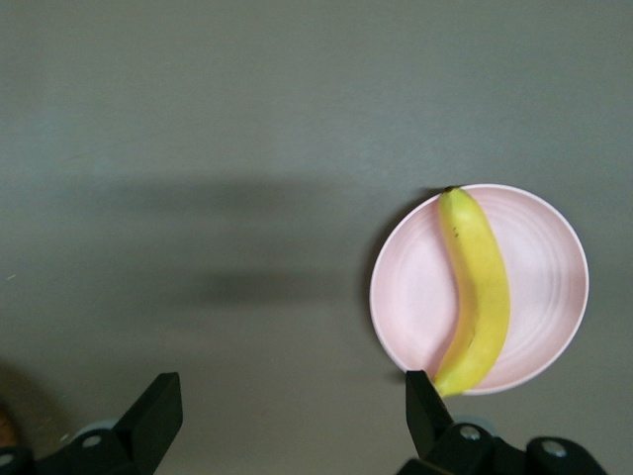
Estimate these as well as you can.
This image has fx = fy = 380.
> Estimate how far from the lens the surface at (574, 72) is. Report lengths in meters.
about 0.337 meters
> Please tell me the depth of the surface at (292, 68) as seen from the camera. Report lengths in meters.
about 0.343 meters
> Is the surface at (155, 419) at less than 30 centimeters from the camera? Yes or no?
yes
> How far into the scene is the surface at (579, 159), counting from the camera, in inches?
about 13.7 inches
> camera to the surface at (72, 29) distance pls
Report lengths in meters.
about 0.343 meters
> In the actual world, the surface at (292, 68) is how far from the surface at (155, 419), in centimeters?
about 30.6 centimeters
